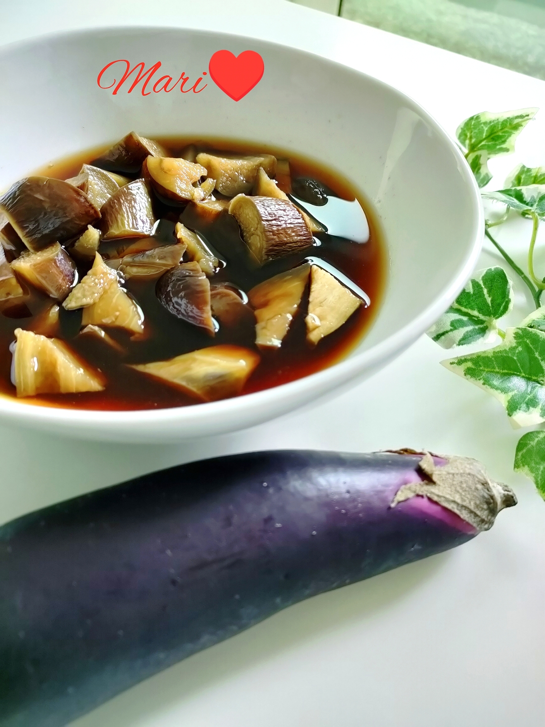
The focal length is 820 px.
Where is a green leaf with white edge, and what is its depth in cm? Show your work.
Pixel: (475, 309)
Endpoints: (439, 345), (507, 277)
Size in pixels = √((507 - 439)² + (345 - 277)²) = 96 px
Actual size ≈ 3.3 cm
Distance = focal length × actual size / size in pixels = 820 × 3.3 / 96 = 28.2 cm
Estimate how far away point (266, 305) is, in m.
0.28
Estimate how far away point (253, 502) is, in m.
0.22
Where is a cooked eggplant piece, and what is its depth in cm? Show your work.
Pixel: (206, 371)
Endpoints: (130, 367), (255, 365)
Size in pixels = √((255 - 130)² + (367 - 365)²) = 125 px
Actual size ≈ 3.9 cm
Distance = focal length × actual size / size in pixels = 820 × 3.9 / 125 = 25.6 cm
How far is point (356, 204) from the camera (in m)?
0.33
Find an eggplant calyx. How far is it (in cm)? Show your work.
Pixel: (460, 490)
Endpoints: (403, 485), (513, 504)
Size in pixels = √((513 - 403)² + (504 - 485)²) = 112 px
Actual size ≈ 3.3 cm
Distance = focal length × actual size / size in pixels = 820 × 3.3 / 112 = 24.2 cm
